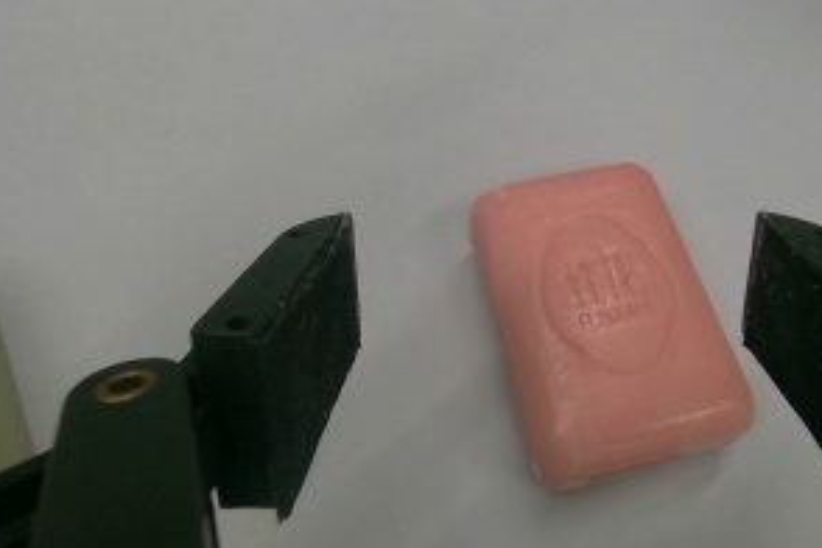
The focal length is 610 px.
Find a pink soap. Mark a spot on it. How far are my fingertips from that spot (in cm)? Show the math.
Where the fingertips would meet: pixel (541, 258), depth ≈ 11.4 cm
Pink soap: pixel (630, 387), depth ≈ 13.7 cm
Ahead = object depth - fingertip depth = 13.7 - 11.4 = 2.3 cm
Right of the fingertips ≈ 2.2 cm
Down from the fingertips ≈ 3.1 cm
Distance = √(ahead² + right² + down²) = √(2.3² + 2.2² + 3.1²) = 4.4 cm
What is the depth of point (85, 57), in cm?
22.5
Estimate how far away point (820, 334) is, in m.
0.082
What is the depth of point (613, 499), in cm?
15.1
